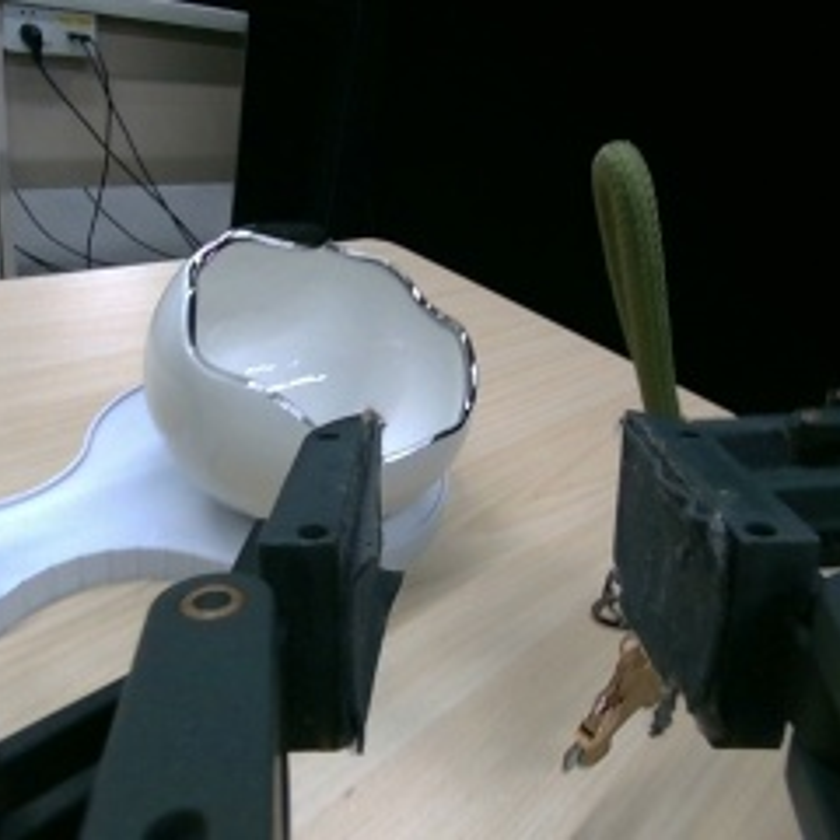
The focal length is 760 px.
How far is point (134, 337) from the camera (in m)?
0.460
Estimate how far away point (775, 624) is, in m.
0.074
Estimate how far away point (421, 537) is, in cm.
33.7
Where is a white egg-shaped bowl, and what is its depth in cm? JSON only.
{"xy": [299, 337], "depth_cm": 36.3}
